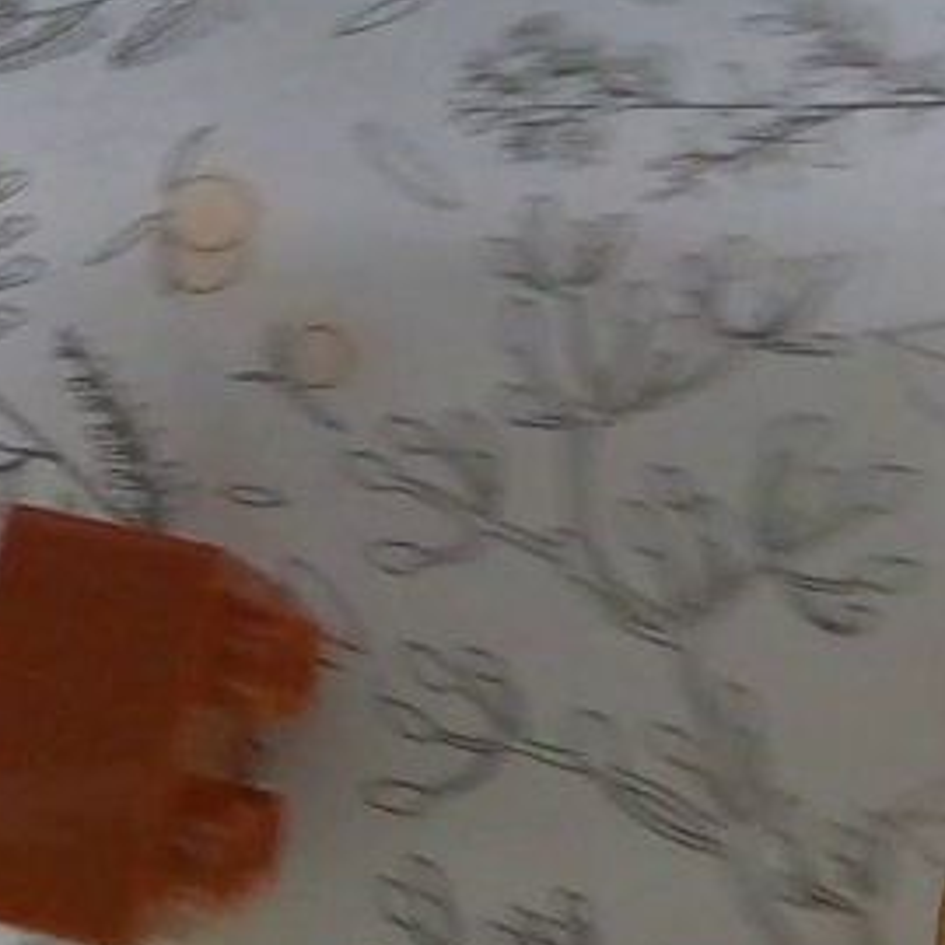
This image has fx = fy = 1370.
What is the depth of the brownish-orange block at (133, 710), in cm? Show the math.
Physical size ≈ 3.1 cm
Edges: (72, 938), (179, 540)
Apparent size = √((179 − 72)² + (938 − 540)²) = 412 px
Distance = focal length × physical size ÷ apparent size = 1370 × 3.1 ÷ 412 = 10.3 cm
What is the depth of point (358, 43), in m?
0.152
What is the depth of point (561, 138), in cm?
14.6
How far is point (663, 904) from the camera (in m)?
0.126
